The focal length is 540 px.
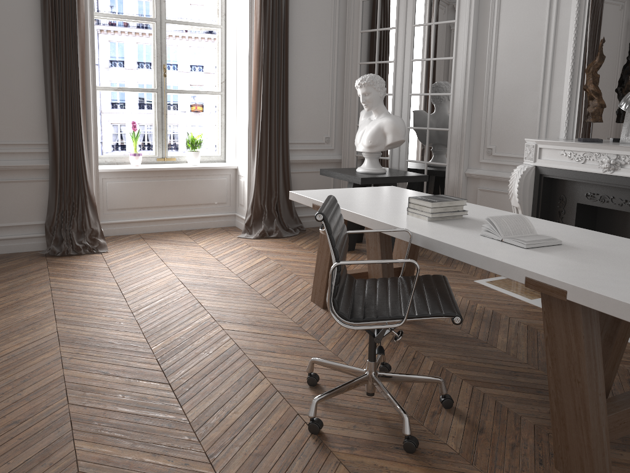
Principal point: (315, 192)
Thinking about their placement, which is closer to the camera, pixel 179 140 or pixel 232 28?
pixel 232 28

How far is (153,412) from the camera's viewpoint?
7.76 feet

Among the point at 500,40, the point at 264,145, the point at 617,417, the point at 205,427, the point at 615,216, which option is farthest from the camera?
the point at 264,145

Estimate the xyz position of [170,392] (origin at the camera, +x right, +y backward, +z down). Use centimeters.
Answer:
(-67, -253, 93)

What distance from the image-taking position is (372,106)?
197 inches

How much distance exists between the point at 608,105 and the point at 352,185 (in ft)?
7.19

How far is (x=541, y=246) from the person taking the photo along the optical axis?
239cm

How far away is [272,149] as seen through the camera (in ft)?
18.8

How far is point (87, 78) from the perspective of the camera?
16.0ft

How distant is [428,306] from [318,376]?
76 centimetres

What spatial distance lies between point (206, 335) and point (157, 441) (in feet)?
3.39

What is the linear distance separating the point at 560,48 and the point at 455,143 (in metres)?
1.20

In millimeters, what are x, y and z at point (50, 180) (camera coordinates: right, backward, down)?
(-2353, -4831, -108)

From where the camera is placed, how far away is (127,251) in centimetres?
496

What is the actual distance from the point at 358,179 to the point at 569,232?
89.6 inches

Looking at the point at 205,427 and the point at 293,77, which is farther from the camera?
the point at 293,77

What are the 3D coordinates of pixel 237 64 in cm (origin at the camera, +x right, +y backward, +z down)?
(-84, -589, -138)

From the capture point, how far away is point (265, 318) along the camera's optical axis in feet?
11.4

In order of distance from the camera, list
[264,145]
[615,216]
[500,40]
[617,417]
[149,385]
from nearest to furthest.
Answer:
[617,417], [149,385], [615,216], [500,40], [264,145]

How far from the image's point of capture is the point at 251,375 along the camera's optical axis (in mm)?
2709

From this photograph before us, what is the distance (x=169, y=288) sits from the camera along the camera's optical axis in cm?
398

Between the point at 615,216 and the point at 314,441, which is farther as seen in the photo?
the point at 615,216

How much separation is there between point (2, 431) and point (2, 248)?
119 inches
